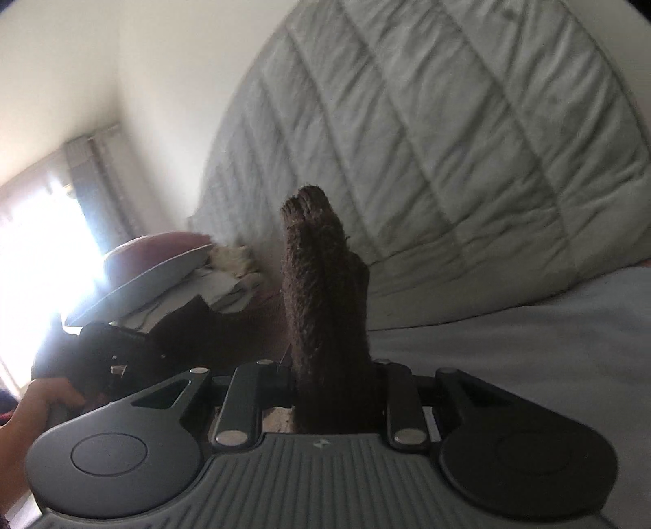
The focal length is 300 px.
From the camera's viewpoint, the farther of point (472,56) and point (197,125) is point (197,125).
Measured in 3D, the distance from point (129,227) to point (206,285) is 2033mm.
Seen from the camera, point (129,227) lies at a depth of 2173mm.
